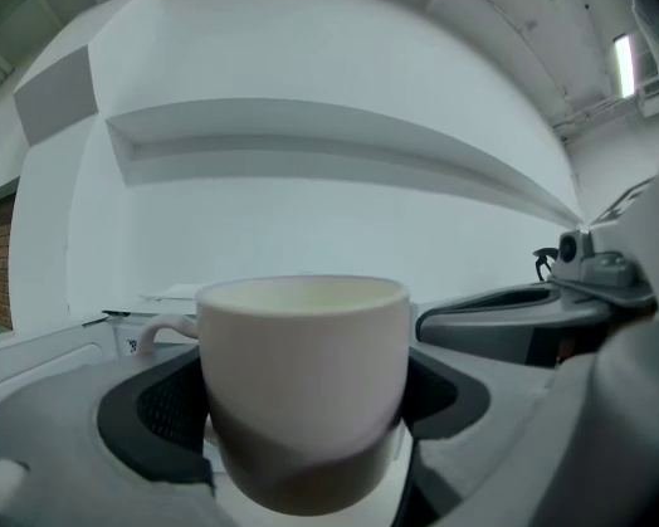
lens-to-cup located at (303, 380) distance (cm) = 4.4
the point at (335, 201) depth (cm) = 58.2
